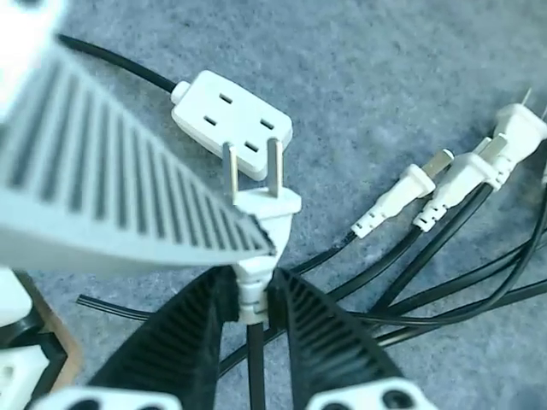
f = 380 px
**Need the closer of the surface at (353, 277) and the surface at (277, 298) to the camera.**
surface at (277, 298)

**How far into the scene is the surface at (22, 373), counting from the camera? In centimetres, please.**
16.1

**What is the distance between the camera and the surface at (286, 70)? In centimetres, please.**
20.8

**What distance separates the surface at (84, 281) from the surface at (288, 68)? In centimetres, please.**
14.8

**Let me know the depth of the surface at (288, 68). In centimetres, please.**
20.9

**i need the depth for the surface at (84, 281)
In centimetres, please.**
18.2

